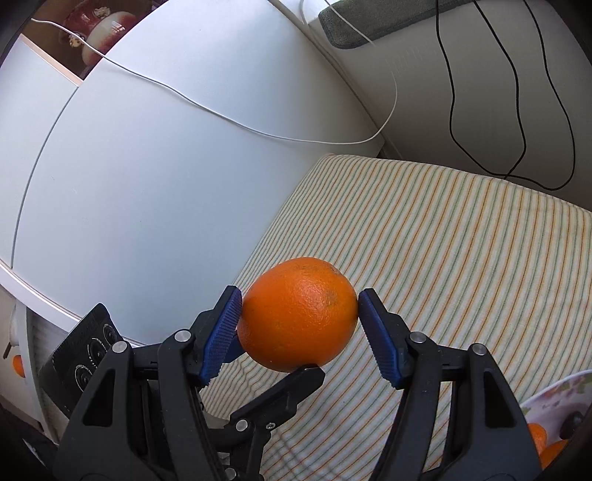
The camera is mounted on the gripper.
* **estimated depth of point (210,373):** 6 centimeters.
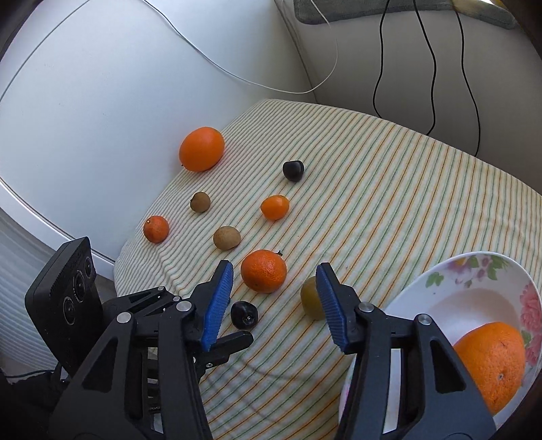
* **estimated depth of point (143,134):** 28 centimeters.
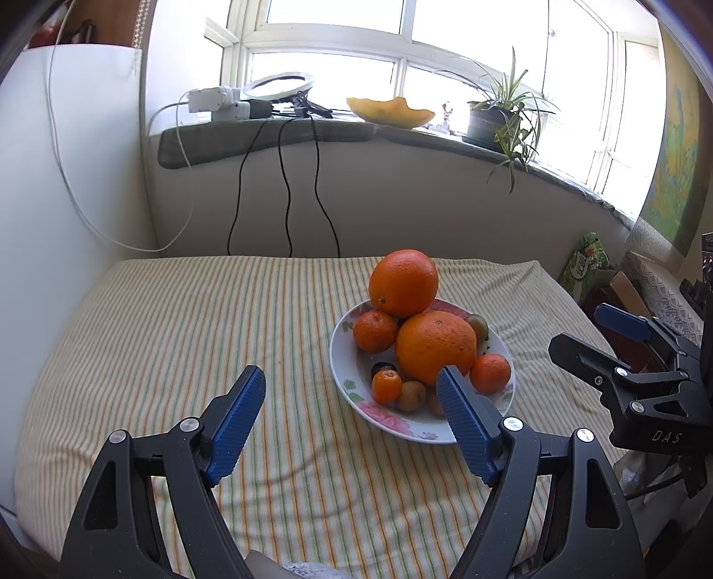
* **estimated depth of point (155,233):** 48 centimeters.
